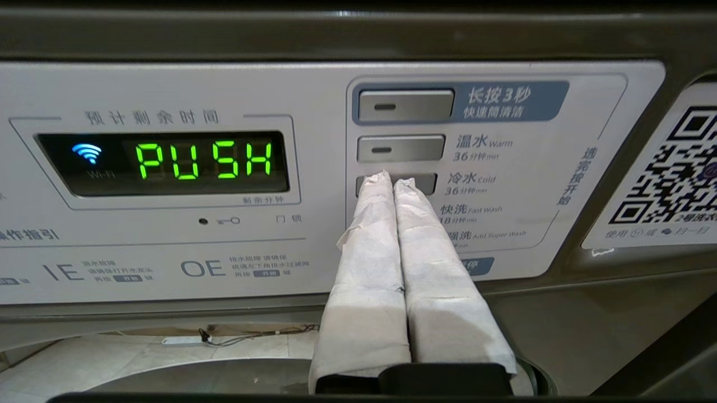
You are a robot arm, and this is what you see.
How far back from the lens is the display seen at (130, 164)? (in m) 0.111 meters
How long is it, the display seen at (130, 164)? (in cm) 7.0 centimeters
